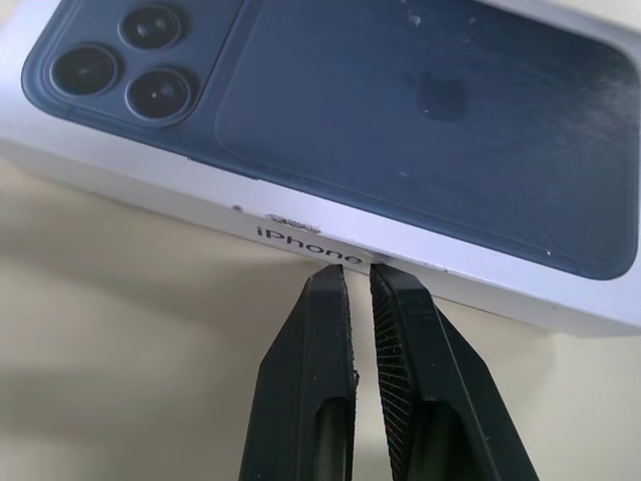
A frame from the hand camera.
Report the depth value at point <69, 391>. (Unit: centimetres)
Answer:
9.6 centimetres
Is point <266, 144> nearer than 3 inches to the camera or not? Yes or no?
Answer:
No
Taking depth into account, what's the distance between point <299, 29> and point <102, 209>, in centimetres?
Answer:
7.4 centimetres
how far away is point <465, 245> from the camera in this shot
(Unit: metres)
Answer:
0.091 metres
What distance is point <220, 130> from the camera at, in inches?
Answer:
3.6 inches
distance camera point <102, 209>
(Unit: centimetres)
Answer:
11.1 centimetres
